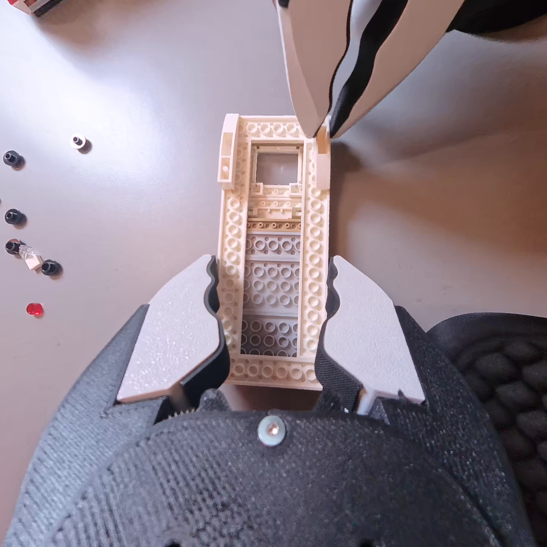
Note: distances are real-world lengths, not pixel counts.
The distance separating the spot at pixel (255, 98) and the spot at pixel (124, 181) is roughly 10.7 centimeters.
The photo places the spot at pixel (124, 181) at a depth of 15.9 centimeters.
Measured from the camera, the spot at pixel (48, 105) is 16.7 centimeters away.
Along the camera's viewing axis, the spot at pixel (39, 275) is 15.5 centimeters out.
